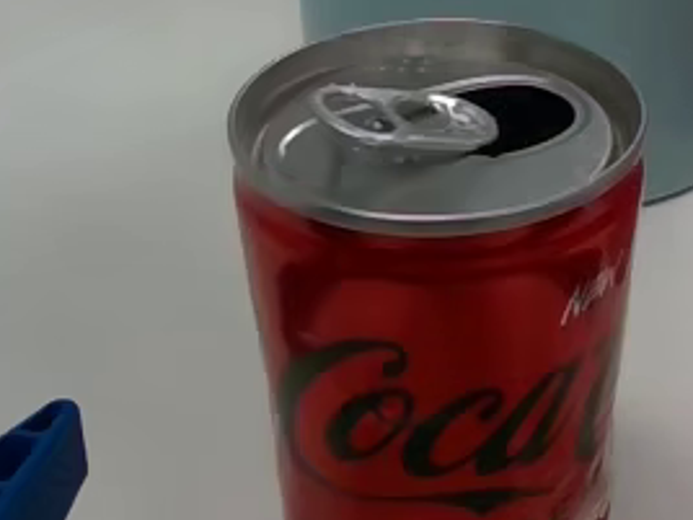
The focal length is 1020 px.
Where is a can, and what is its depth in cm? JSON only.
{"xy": [438, 270], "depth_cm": 11.0}
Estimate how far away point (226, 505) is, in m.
0.200
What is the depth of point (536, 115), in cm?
12.9
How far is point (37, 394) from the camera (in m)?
0.228
